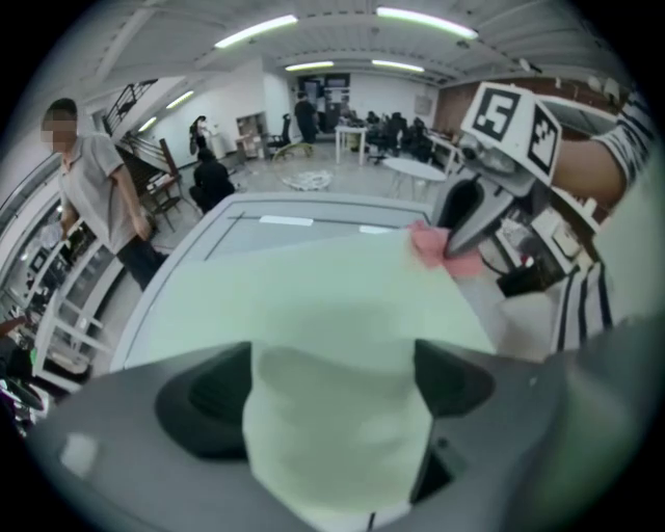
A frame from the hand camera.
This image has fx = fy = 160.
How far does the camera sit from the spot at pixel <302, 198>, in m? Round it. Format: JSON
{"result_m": 0.36}

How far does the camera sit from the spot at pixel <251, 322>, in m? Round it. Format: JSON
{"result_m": 0.10}

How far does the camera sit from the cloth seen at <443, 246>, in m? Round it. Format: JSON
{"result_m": 0.15}

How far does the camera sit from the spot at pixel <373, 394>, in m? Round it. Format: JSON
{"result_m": 0.08}

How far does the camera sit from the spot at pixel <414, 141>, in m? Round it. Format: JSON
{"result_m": 2.91}

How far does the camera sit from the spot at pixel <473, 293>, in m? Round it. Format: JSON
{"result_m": 0.20}

